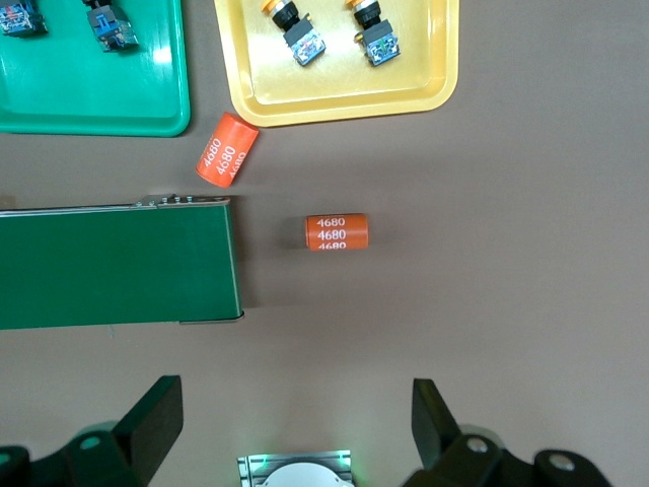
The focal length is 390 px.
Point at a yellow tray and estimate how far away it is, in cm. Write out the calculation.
Pixel: (276, 91)
Endpoints: (225, 63), (457, 63)
Span in pixels = 457 - 225 = 232 px
Physical span: about 26.8 cm
Depth = focal length * physical span / span in pixels = 390 * 26.8 / 232 = 45.1 cm
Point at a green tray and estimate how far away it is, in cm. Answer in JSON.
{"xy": [62, 85], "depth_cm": 46.7}
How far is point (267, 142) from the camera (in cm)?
49.9
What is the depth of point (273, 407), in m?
0.644
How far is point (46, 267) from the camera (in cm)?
47.0
